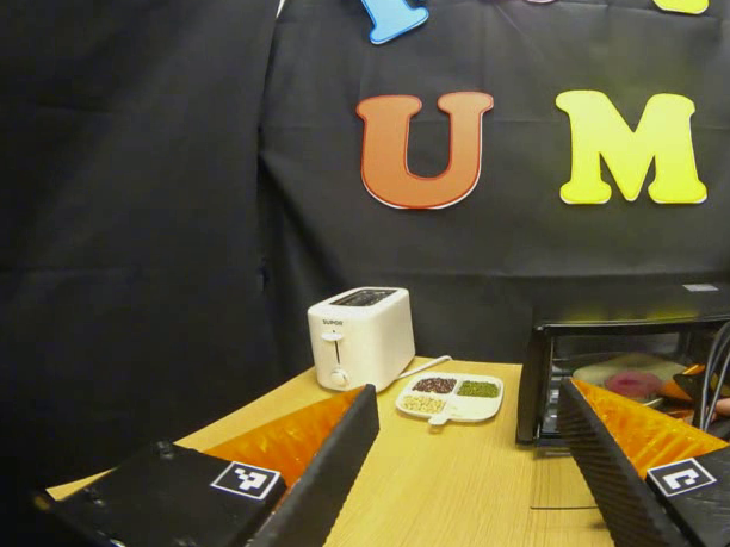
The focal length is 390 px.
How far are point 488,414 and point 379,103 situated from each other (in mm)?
749

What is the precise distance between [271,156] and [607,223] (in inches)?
31.89

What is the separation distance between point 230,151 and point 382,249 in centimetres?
43.3

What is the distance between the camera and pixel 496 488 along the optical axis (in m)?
0.343

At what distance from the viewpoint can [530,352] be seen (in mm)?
364

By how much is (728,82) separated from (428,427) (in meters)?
1.056

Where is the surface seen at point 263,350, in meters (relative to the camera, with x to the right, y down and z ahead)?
(-0.258, 0.217, 0.904)

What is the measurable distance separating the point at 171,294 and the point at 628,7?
128.7 cm

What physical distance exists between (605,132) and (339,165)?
60.5 centimetres

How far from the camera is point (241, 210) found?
2.763ft

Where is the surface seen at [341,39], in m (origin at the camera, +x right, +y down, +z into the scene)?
(-0.103, -0.663, 0.811)

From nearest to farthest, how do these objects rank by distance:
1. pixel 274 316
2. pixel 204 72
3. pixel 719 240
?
pixel 719 240 < pixel 204 72 < pixel 274 316

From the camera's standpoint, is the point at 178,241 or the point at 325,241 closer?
the point at 178,241

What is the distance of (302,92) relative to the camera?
2.823 ft

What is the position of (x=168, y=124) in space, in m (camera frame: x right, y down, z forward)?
(-0.439, -0.321, 0.672)

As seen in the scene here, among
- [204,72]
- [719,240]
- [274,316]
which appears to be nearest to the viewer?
[719,240]

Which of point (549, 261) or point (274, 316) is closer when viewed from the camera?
point (549, 261)

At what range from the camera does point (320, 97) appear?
33.32 inches

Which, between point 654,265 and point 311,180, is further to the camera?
point 311,180

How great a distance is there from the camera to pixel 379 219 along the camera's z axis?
83.3cm

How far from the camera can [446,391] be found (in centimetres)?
56.6

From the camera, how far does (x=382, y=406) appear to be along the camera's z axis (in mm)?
555

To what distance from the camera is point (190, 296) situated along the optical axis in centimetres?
75.9
